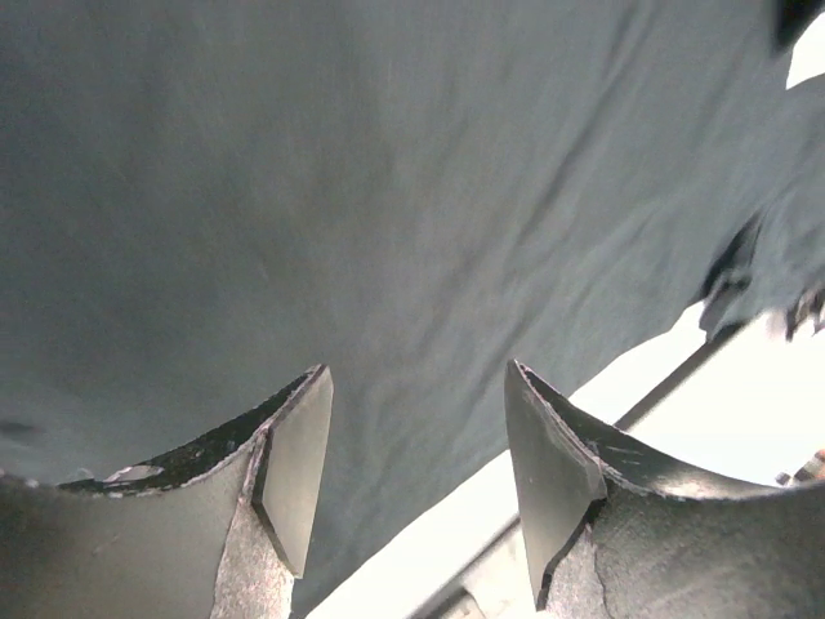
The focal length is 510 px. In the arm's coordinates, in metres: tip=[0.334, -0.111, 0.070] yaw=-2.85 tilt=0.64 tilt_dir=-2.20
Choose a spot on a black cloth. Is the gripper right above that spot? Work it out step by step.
Black cloth: pixel (402, 194)
Spot straight below the gripper: (331, 291)
Error right in the picture ≈ 0.032 m
Error up in the picture ≈ 0.034 m
Picture right, in the arm's axes = (cos(yaw), sin(yaw)) = (cos(-2.85), sin(-2.85)) = (-0.958, -0.287)
Picture up, in the arm's axes = (-sin(yaw), cos(yaw)) = (0.287, -0.958)
Move = error right · picture right + error up · picture up = 0.032 · (-0.958, -0.287) + 0.034 · (0.287, -0.958) = (-0.021, -0.042) m
Target = tip + move = (0.334, -0.111) + (-0.021, -0.042) = (0.313, -0.153) m
Length of the move = √((-0.021)² + (-0.042)²) = 0.047 m
Lined up (within 0.02 m)? 0.047 ≥ 0.02, so no
